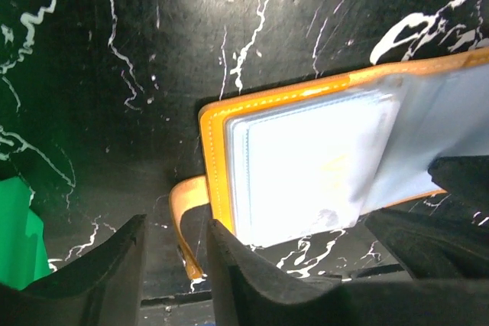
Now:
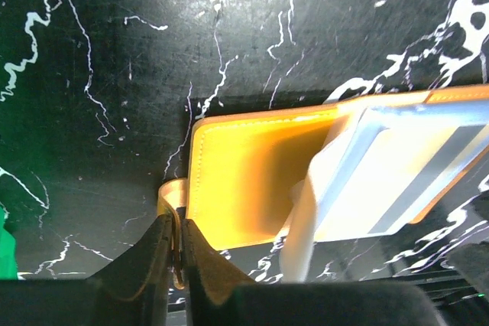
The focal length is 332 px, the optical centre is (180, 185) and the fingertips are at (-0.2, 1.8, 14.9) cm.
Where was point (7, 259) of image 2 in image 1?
[35, 244]
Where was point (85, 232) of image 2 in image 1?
[114, 212]
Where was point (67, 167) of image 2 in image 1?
[93, 138]
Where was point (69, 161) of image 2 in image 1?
[94, 130]
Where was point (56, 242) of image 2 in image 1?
[85, 225]
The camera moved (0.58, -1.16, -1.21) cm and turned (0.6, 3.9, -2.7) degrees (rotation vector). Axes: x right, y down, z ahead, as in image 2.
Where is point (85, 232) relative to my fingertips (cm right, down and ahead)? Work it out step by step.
Same point in image 1: (114, 212)
Lens distortion: small
Without the rotation = (114, 212) rotated by (-0.6, -3.9, 2.7) degrees = (89, 212)
Parallax in y = 212 - 232 = -20 px
Pixels from centre = 212 - 185 = 27 px
Depth = (focal length * move down - pixels from centre * move ahead) / parallax = (332 * (-1.16) - 27 * (-1.21)) / (-20) = (-385.12 - (-32.67)) / (-20) = -352.45 / (-20) = 17.6 cm
Right of the camera = (x - centre x) * depth / focal length = (85 - 180) * 17.6 / 332 = -5.0 cm
Down from the camera = (y - centre y) * depth / focal length = (232 - 185) * 17.6 / 332 = 2.5 cm
Offset = (right, down, depth) - fingertips = (-5.0, 2.5, 17.6) - (-0.2, 1.8, 14.9) = (-4.8, 0.7, 2.7) cm
Between the fingers? no
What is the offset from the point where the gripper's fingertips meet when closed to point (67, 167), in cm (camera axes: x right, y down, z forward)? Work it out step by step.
Same point in image 1: (93, 138)
Lens distortion: small
Without the rotation = (93, 138) rotated by (-0.6, -3.9, 2.7) degrees = (71, 136)
Parallax in y = 136 - 167 = -31 px
Pixels from centre = 136 - 185 = -49 px
Depth = (focal length * move down - pixels from centre * move ahead) / parallax = (332 * (-1.16) - (-49) * (-1.21)) / (-31) = (-385.12 - 59.29) / (-31) = -444.41 / (-31) = 14.3 cm
Right of the camera = (x - centre x) * depth / focal length = (67 - 180) * 14.3 / 332 = -4.9 cm
Down from the camera = (y - centre y) * depth / focal length = (167 - 185) * 14.3 / 332 = -0.8 cm
Offset = (right, down, depth) - fingertips = (-4.9, -0.8, 14.3) - (-0.2, 1.8, 14.9) = (-4.7, -2.6, -0.6) cm
Between the fingers? no
